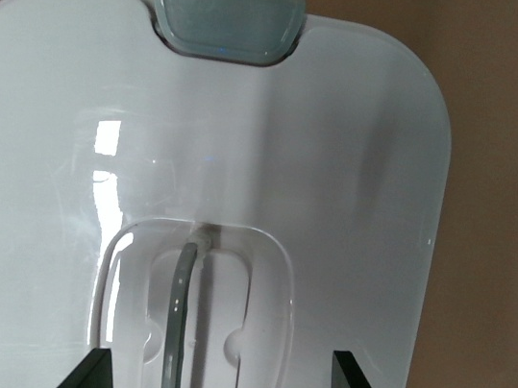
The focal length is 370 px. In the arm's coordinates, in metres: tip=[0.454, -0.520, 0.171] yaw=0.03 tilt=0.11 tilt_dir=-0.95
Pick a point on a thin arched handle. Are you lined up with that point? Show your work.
Thin arched handle: pixel (177, 340)
Spot straight below the gripper: (223, 317)
Gap right in the image ≈ -0.024 m
Gap up in the image ≈ -0.006 m
Image right, in the arm's axes = (cos(yaw), sin(yaw)) = (cos(0.03), sin(0.03)) = (1.000, 0.030)
Image up, in the arm's axes = (-sin(yaw), cos(yaw)) = (-0.030, 1.000)
Move = gap right · image right + gap up · image up = -0.024 · (1.000, 0.030) + (-0.006) · (-0.030, 1.000) = (-0.024, -0.007) m
New position = tip + move = (0.454, -0.520) + (-0.024, -0.007) = (0.430, -0.527) m
Distance to move = √((-0.024)² + (-0.007)²) = 0.025 m
Lined up (within 0.02 m)? 0.025 ≥ 0.02, so no
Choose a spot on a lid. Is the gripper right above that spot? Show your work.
Lid: pixel (321, 157)
Spot straight below the gripper: (223, 317)
Gap right in the image ≈ 0.057 m
Gap up in the image ≈ 0.086 m
Image right, in the arm's axes = (cos(yaw), sin(yaw)) = (cos(0.03), sin(0.03)) = (1.000, 0.030)
Image up, in the arm's axes = (-sin(yaw), cos(yaw)) = (-0.030, 1.000)
Move = gap right · image right + gap up · image up = 0.057 · (1.000, 0.030) + 0.086 · (-0.030, 1.000) = (0.054, 0.088) m
New position = tip + move = (0.454, -0.520) + (0.054, 0.088) = (0.508, -0.432) m
Distance to move = √(0.054² + 0.088²) = 0.103 m
Lined up (within 0.02 m)? 0.103 ≥ 0.02, so no
